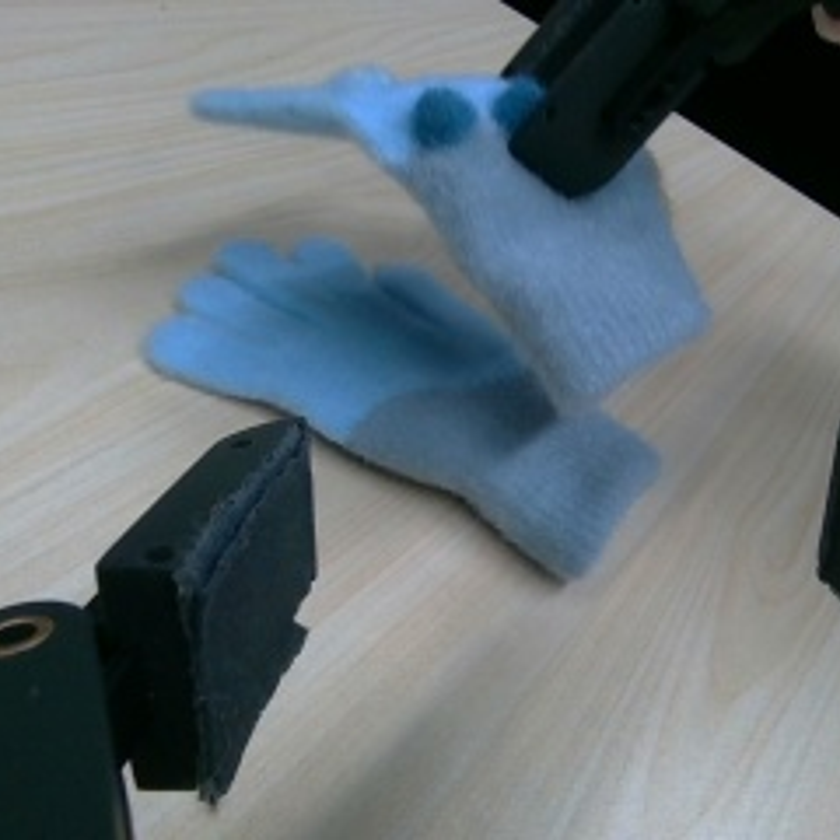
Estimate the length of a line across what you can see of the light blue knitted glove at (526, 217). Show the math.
Actual size ≈ 9.1 cm
Endpoints: (346, 72), (681, 342)
Size in the image = √((681 - 346)² + (342 - 72)²) = 430 px
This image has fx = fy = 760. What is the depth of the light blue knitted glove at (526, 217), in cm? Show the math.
Distance = focal length × actual size / size in the image = 760 × 9.1 / 430 = 16.1 cm
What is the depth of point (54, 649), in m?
0.06
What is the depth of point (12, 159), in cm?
22.0
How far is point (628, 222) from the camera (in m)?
0.17
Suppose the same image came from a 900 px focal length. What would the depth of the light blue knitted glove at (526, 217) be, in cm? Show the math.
Distance = focal length × actual size / size in the image = 900 × 9.1 / 430 = 19.0 cm
